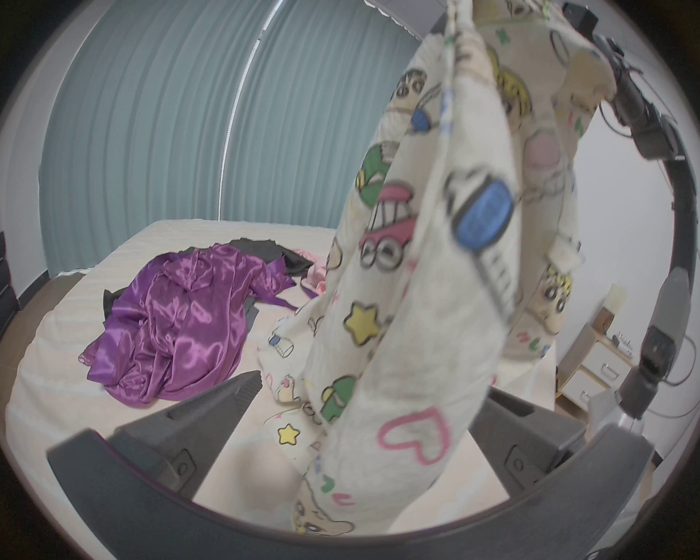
Given 600 mm, is point [208, 268] nearer the camera than that? Write 1 for yes and 0 for no.
1
Quick one: point [317, 140] or point [258, 333], which is farther out from the camera?
point [317, 140]
How distant is point [201, 268] from point [210, 288] (mm)?
45 mm
